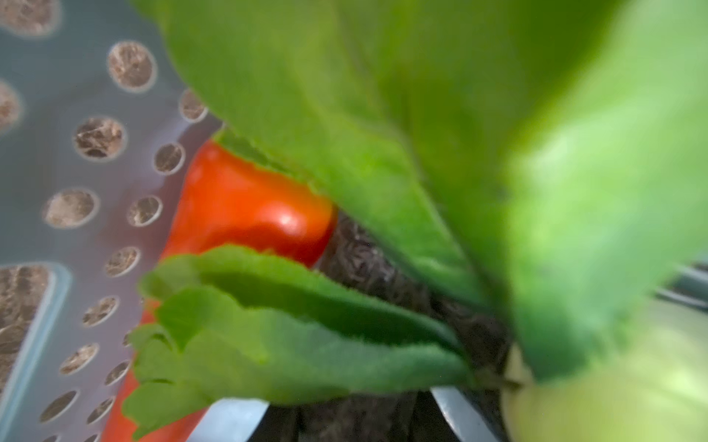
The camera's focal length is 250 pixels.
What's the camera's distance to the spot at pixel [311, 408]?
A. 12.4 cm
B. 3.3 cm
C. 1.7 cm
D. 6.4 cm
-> D.
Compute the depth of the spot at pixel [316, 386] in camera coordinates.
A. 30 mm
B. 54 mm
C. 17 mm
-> B.
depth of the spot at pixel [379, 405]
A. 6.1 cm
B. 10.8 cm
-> A.
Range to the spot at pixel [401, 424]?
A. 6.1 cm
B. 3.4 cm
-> A.
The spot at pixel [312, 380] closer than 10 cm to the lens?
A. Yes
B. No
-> A.
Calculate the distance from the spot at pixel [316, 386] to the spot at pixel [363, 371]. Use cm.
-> 1.1 cm
